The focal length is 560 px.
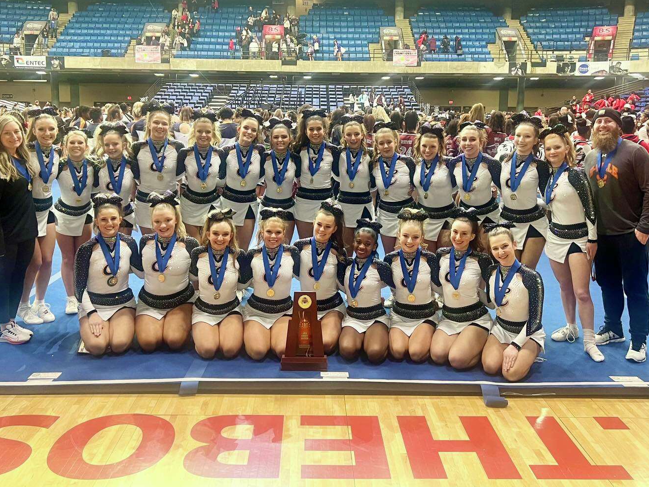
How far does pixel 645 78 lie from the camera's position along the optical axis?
18.7 metres

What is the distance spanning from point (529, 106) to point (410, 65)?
6.23 m

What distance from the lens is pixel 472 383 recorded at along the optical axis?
10.6ft

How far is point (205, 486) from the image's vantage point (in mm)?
2390

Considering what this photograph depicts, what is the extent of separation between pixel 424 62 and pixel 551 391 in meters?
16.7

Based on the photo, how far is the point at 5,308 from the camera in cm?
371

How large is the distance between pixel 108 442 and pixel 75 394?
1.94ft

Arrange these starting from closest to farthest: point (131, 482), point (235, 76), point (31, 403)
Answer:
point (131, 482) < point (31, 403) < point (235, 76)

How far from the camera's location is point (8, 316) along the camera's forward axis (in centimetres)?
374

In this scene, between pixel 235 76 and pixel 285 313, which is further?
pixel 235 76

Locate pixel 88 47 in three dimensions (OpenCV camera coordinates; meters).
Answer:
(-8.36, -6.94, 19.68)

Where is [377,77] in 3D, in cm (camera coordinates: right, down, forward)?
(177, -556, 1882)

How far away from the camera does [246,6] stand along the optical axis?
2290 centimetres

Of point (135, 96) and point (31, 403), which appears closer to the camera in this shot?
point (31, 403)

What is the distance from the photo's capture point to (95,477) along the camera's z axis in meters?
2.42

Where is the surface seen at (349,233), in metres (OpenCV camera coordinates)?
(0.19, -0.08, 4.29)

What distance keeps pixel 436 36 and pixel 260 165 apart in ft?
63.6

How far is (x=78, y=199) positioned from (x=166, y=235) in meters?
0.88

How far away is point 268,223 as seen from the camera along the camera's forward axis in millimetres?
3527

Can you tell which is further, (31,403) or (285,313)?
(285,313)

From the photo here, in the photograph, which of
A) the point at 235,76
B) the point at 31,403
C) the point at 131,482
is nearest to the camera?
the point at 131,482

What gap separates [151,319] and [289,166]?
1487 millimetres

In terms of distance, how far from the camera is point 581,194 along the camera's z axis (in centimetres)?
354
